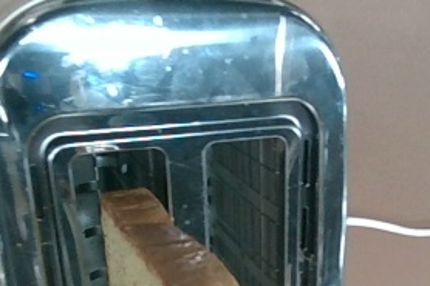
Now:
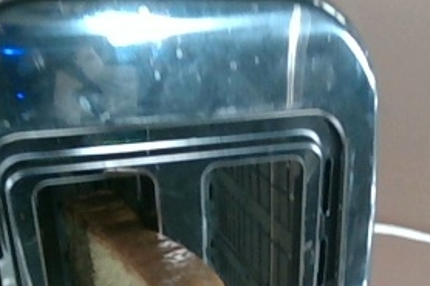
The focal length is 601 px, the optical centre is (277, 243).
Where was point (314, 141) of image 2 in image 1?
[294, 124]
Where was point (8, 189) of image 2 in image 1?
[50, 160]
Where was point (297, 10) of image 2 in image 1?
[279, 17]
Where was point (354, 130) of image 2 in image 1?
[327, 114]
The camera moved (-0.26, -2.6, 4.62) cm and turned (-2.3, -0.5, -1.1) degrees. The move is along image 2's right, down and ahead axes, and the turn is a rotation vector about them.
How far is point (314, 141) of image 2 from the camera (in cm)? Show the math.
Match in image 1: (294, 124)
Lens distortion: small
With the camera's turn undone = (294, 124) rotated by (2.3, 0.5, 1.1) degrees = (302, 99)
Shift in y = 99 - 141 = -42 px
Pixels from centre = 99 - 243 = -144 px
Depth = (focal length * move down - pixels from centre * move ahead) / shift = (601 * (-2.6) - (-144) * 4.62) / (-42) = (-1562.6 - (-665.28)) / (-42) = -897.32 / (-42) = 21.4 cm
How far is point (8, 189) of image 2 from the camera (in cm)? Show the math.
Match in image 1: (50, 160)
Lens distortion: small
With the camera's turn undone = (50, 160) rotated by (2.3, 0.5, 1.1) degrees = (56, 131)
Shift in y = 131 - 189 = -58 px
Pixels from centre = 131 - 243 = -112 px
Depth = (focal length * move down - pixels from centre * move ahead) / shift = (601 * (-2.6) - (-112) * 4.62) / (-58) = (-1562.6 - (-517.44)) / (-58) = -1045.16 / (-58) = 18.0 cm
